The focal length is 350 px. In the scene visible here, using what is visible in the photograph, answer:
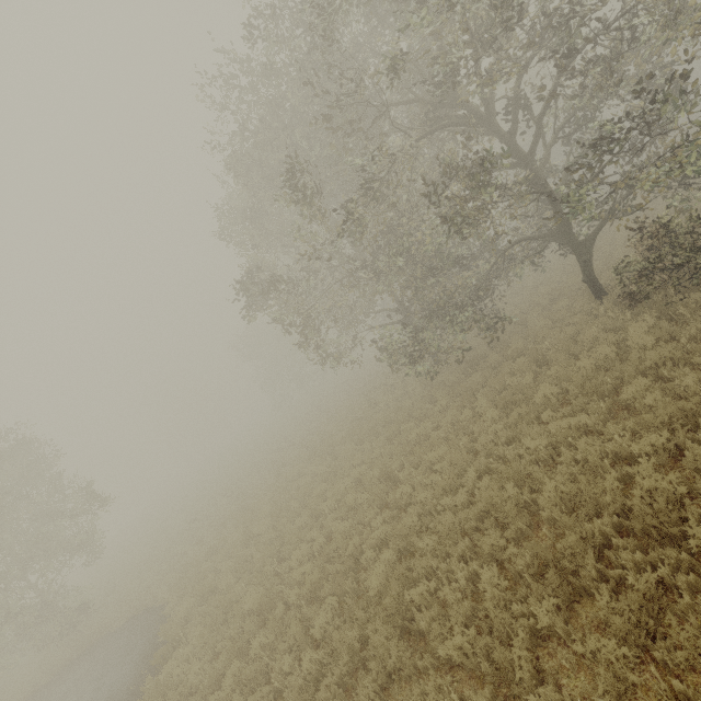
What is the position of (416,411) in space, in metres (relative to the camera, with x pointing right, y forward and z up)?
(2.74, 14.50, -2.51)

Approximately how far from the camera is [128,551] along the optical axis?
28.8 metres

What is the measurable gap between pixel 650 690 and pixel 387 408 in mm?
15142

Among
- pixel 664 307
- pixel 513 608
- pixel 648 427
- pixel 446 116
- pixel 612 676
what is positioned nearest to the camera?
pixel 612 676

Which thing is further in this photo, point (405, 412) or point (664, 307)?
point (405, 412)

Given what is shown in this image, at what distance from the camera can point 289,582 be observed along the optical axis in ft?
31.6

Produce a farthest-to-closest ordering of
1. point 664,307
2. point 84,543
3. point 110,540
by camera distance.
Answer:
point 110,540
point 84,543
point 664,307

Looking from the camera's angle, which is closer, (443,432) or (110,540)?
(443,432)

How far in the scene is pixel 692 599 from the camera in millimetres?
4242

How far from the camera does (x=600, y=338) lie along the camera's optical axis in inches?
406

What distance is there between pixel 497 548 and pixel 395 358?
35.6 ft

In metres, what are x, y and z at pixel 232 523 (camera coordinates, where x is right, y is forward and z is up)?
(-5.87, 17.48, -8.61)

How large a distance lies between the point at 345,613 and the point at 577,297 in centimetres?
1485

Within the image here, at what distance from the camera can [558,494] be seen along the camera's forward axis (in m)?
6.46

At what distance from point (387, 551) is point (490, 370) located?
8.36 m

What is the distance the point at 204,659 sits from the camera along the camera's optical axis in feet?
30.0

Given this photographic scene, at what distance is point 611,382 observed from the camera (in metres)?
8.62

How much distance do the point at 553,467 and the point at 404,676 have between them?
495 cm

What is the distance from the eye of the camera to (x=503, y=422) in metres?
10.1

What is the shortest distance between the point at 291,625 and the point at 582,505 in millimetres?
6458

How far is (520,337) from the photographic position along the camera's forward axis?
15.4m

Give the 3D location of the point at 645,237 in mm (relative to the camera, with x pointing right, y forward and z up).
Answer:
(8086, 9602, 3106)

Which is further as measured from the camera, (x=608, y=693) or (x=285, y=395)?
(x=285, y=395)
